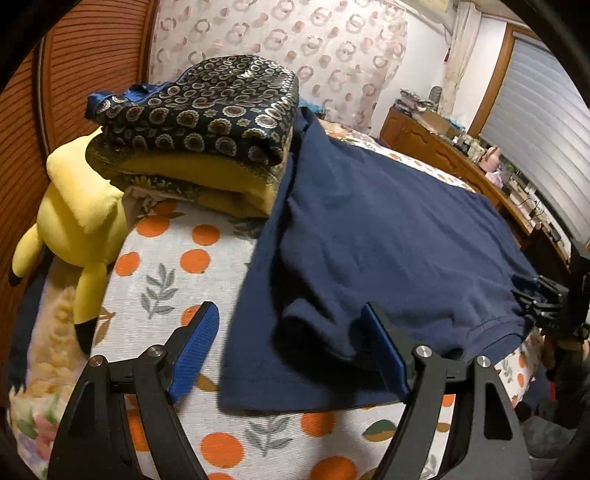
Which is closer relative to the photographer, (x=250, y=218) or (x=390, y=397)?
(x=390, y=397)

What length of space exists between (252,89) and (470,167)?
1.511 meters

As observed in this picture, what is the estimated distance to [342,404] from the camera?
91 mm

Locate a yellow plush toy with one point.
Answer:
(74, 222)

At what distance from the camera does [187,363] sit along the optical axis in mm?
72

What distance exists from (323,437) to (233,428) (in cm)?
4.2

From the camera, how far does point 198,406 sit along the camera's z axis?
0.256 ft

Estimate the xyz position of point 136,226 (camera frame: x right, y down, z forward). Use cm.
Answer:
(-10.7, -1.6, 13.4)

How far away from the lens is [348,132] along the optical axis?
1.234 meters

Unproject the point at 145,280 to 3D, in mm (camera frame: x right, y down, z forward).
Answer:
(-83, 18, 112)

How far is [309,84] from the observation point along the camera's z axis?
1.554 metres

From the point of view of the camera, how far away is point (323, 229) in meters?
0.145

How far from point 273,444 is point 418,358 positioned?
0.072 metres

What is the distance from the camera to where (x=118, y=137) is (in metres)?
0.116

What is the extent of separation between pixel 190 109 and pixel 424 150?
1850 millimetres

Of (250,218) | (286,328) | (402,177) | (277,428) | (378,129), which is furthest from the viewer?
(378,129)

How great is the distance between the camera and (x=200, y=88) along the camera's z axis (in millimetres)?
188

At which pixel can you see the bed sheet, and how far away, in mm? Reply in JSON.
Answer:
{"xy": [166, 273], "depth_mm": 119}

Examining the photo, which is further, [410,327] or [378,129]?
[378,129]
